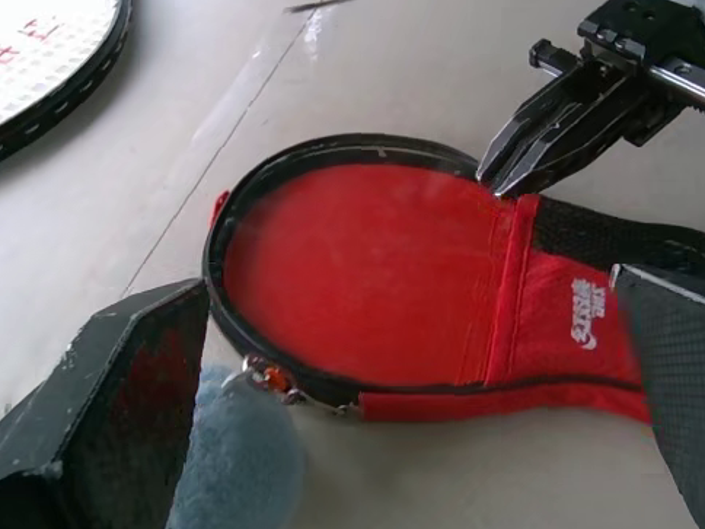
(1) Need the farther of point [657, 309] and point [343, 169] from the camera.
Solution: point [343, 169]
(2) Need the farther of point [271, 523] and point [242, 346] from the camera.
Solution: point [242, 346]
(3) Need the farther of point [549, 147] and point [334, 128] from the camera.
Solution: point [334, 128]
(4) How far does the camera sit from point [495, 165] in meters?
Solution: 0.29
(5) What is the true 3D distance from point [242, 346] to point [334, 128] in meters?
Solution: 0.16
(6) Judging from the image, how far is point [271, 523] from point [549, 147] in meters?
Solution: 0.19
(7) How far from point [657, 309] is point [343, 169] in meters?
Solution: 0.25
